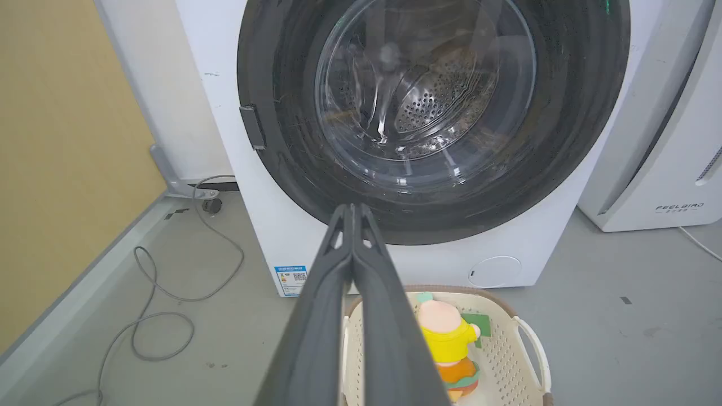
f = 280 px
Is the spot at pixel x=342, y=189 more in the foreground than the spot at pixel x=177, y=99? Yes or no?
yes
What is the depth value of the door at pixel x=282, y=170 in centimeters?
42.2 centimetres
From the camera, how far is the spot at pixel x=576, y=339 in centimeters?
55.8 centimetres
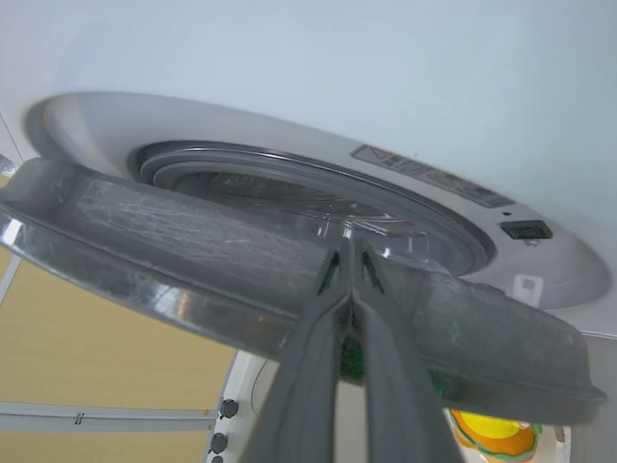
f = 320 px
Is the spot at pixel x=142, y=73 more in the foreground than the spot at pixel x=16, y=96? Yes or no?
yes
What is the depth value of the spot at pixel x=610, y=231 in centimeters?
10.3 centimetres
From the camera, how far is the spot at pixel x=468, y=149 in centimeters?
8.2 centimetres
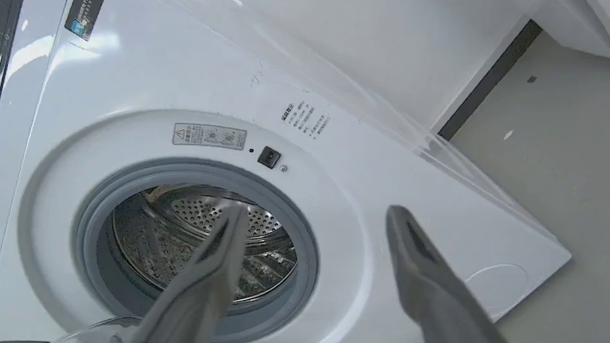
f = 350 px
Is the machine at pixel x=143, y=86 more in the foreground than the spot at pixel x=575, y=49? Yes or no?
yes
What is the depth value of the spot at pixel x=286, y=134 in centimeters?
38.6 centimetres
From the camera, how far is the spot at pixel x=58, y=275 in centimeters?
49.4 centimetres
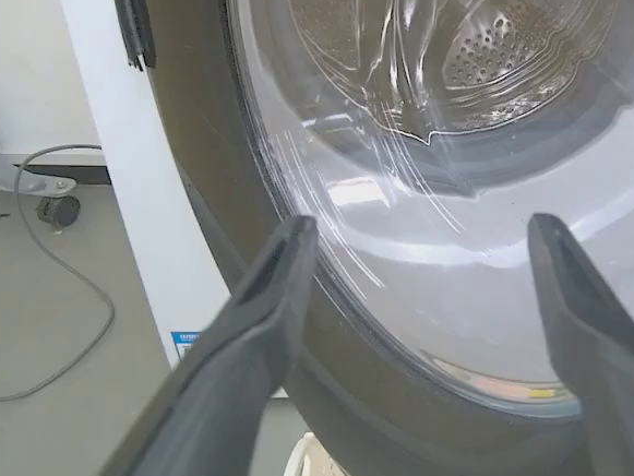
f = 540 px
Is the spot at pixel x=97, y=30 more in the foreground than the spot at pixel x=184, y=329? Yes or no?
yes
What is the depth value of the spot at pixel x=35, y=364 in centimeters?
80.3 centimetres
From the camera, how far is the spot at pixel x=152, y=195 in centimeters?
50.9 centimetres
